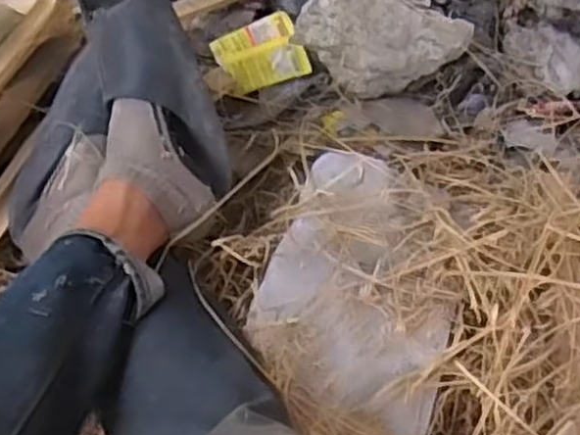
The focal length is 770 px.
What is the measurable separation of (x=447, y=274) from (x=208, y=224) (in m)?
0.26

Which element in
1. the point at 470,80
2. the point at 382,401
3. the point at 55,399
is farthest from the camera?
the point at 470,80

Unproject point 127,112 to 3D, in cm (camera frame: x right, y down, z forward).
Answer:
(-16.0, -10.5, 78.0)

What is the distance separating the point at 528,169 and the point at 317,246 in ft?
0.91

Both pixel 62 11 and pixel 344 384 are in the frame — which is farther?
pixel 62 11

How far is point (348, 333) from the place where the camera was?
73.6 centimetres

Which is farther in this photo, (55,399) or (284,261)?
(284,261)

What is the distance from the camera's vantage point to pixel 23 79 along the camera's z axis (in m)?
0.89

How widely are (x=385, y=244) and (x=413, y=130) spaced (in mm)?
293

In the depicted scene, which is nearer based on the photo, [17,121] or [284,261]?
[284,261]

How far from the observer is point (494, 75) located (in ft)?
3.60

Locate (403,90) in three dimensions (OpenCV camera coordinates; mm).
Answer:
(164, -184, 1100)

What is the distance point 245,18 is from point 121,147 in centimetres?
42.9

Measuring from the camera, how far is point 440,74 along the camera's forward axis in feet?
3.51

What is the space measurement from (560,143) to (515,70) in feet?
0.45

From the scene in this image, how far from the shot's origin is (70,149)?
32.91 inches

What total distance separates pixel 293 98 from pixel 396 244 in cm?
36.7

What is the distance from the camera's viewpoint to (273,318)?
2.469ft

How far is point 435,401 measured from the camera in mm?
724

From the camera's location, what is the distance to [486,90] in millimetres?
1089

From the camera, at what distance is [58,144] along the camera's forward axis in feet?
2.84

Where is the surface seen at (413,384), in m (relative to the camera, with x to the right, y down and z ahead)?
(0.115, 0.155, 0.706)

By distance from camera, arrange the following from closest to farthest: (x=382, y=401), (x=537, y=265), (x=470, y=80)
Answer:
(x=382, y=401)
(x=537, y=265)
(x=470, y=80)
